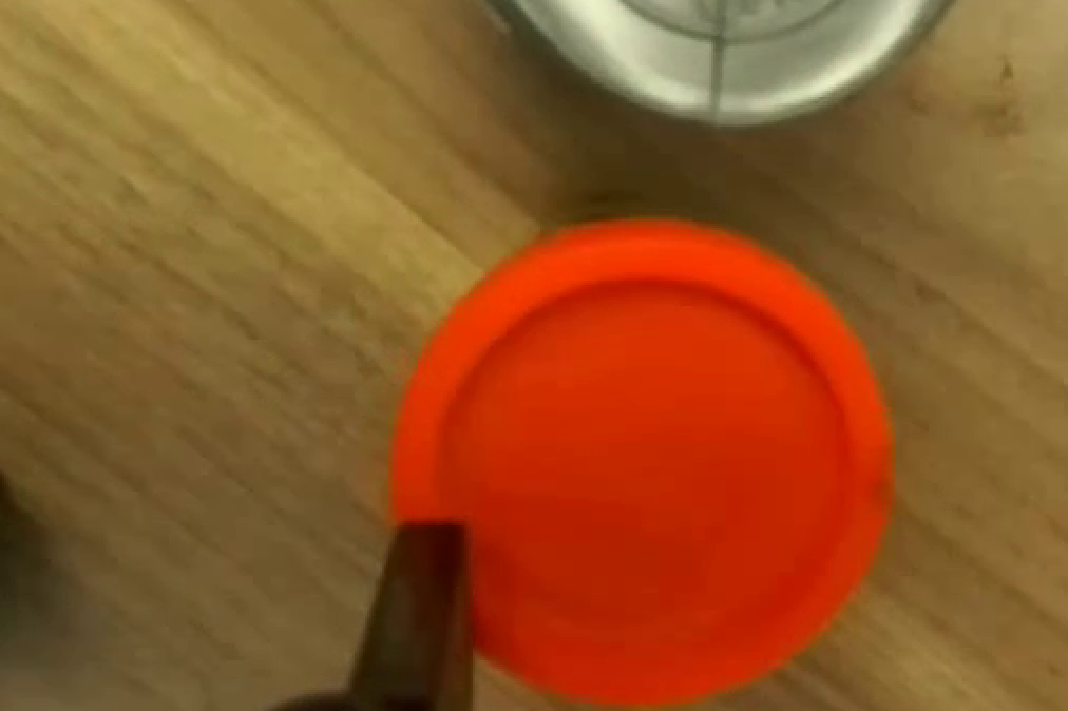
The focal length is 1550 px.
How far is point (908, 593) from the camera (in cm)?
22.2
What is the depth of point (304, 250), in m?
0.205
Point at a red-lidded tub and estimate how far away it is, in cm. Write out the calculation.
Position in the image: (653, 452)
Endpoints: (513, 255), (777, 667)
Size in the image = sqrt((777 - 513)^2 + (667 - 255)^2) = 489 px
Real size: about 5.2 cm
Distance from the camera = focal length * real size / size in the image = 1550 * 5.2 / 489 = 16.5 cm
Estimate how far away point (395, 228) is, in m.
0.204
